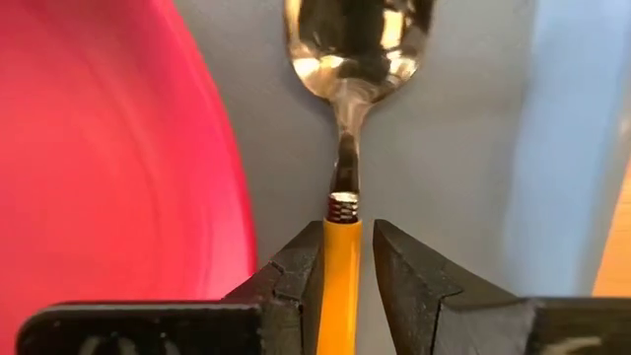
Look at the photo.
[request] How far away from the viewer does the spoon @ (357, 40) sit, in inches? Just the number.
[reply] 3.7
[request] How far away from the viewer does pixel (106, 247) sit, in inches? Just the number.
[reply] 4.5
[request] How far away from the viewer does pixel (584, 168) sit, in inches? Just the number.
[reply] 3.8
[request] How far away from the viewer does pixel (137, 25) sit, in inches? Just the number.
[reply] 3.7
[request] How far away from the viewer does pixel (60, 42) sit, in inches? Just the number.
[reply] 3.8
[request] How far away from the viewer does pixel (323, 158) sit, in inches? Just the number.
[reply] 4.5
